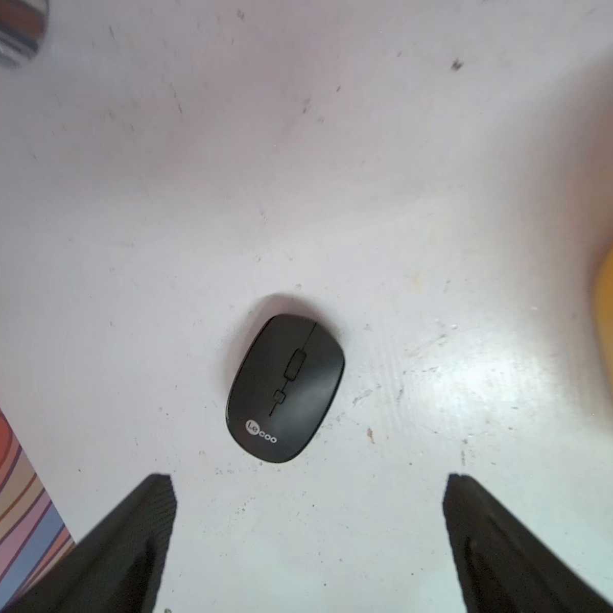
**how far left-right is the black mouse relative to the hand
In cm, please.**
1.1 to the left

**How far is it, along the gripper's heading, from the fingertips to the black mouse? In cm, please. Leave out the unit.**
9.2

